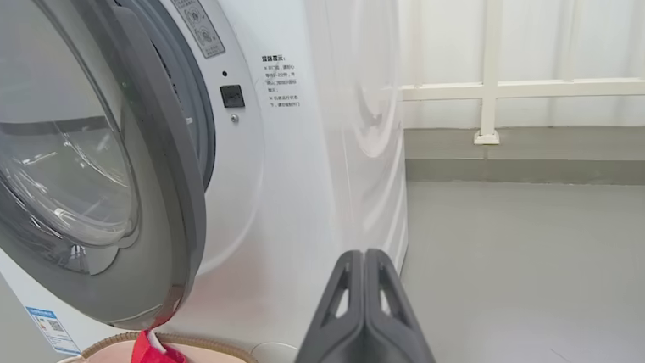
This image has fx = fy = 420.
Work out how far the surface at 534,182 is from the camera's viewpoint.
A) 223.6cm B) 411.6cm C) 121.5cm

C)

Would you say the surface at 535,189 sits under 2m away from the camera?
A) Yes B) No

A)

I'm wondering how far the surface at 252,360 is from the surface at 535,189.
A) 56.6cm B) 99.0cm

B)

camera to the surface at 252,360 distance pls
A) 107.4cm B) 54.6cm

B)

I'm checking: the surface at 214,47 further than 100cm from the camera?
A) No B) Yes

A)

